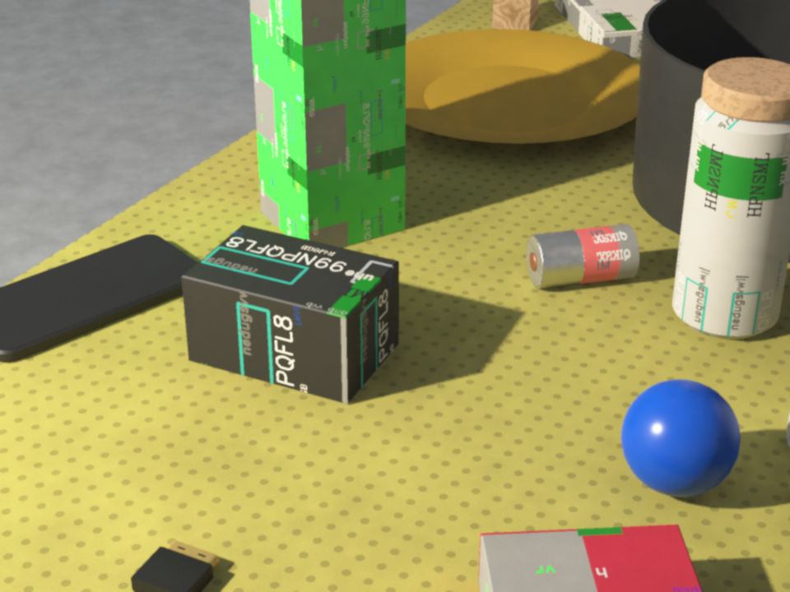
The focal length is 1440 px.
<question>How wide does the hand have to open to take the ball? Report lengths in cm.</question>
<answer>5.5 cm</answer>
<question>Tell me how wide the box @ (292, 312) is. Report lengths in cm.</question>
<answer>8.4 cm</answer>
<question>What's the span of the box @ (292, 312) along its longest direction? Report lengths in cm.</question>
<answer>12.4 cm</answer>
